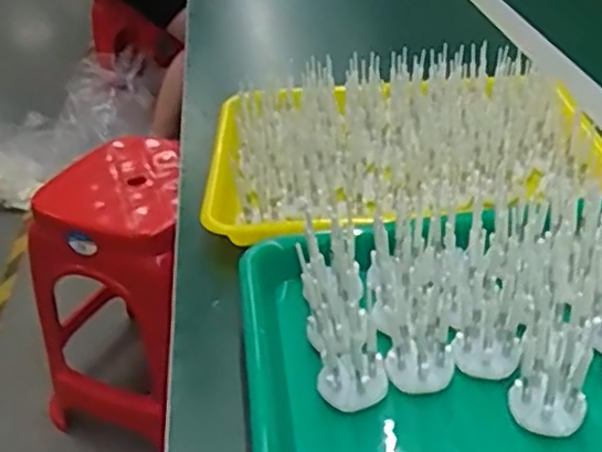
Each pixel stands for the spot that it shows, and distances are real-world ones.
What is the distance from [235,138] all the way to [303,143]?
6.4cm

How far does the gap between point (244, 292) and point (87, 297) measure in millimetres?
920

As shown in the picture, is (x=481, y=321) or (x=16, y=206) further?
(x=16, y=206)

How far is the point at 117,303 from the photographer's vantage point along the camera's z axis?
1.39 meters

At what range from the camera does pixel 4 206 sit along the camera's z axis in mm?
1691

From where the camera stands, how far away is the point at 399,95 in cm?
64.7

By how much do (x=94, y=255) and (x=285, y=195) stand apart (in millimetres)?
553

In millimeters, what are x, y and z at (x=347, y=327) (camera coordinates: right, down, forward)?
(28, 61, 432)

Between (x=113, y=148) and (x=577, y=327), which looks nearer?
(x=577, y=327)

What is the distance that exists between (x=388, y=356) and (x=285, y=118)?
0.28 m

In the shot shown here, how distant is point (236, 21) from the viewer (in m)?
1.28

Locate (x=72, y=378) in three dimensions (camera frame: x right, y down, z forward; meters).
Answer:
(-0.367, 0.245, 1.167)

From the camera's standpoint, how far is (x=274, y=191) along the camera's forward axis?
0.59 metres

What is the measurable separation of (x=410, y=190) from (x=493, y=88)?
0.15 meters

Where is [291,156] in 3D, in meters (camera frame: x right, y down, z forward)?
(-0.008, -0.058, 0.601)

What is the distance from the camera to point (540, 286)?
1.402 ft

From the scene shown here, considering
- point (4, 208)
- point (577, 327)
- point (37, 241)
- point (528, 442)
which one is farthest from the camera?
point (4, 208)

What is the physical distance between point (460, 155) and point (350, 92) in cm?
12.2

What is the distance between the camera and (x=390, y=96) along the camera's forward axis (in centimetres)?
64.8

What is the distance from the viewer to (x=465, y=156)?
1.950ft

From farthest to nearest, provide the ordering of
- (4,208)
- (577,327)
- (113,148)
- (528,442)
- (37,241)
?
1. (4,208)
2. (113,148)
3. (37,241)
4. (577,327)
5. (528,442)

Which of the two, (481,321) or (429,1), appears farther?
(429,1)

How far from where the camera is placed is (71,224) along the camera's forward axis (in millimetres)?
1070
